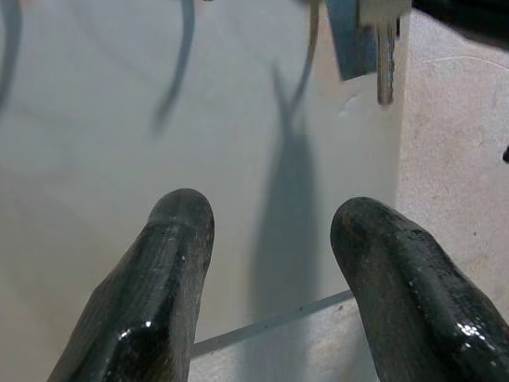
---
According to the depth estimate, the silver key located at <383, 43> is seven inches from the camera.
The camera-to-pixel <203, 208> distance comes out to four inches.
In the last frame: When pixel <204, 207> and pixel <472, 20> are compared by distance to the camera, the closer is pixel <204, 207>.
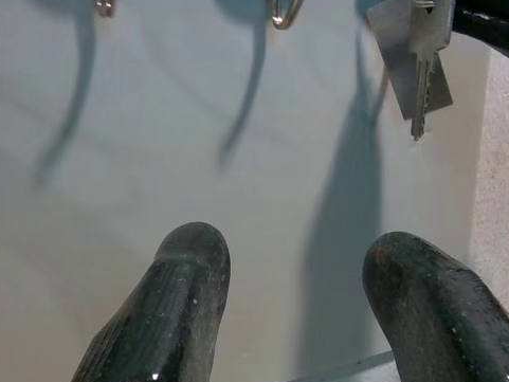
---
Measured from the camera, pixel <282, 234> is seven inches away.
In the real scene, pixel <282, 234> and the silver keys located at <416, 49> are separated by four inches, point to point.
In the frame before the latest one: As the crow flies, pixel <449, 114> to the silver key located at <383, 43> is three inches.
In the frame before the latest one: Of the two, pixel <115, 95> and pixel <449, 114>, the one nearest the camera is pixel <115, 95>.
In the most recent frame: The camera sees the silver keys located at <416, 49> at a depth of seven inches.
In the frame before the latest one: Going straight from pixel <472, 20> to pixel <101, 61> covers six inches.
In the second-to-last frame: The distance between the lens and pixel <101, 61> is five inches.
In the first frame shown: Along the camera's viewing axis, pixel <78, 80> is five inches out.
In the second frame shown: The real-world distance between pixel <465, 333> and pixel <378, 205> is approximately five inches.
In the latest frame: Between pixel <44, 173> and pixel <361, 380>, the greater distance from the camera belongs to pixel <361, 380>.
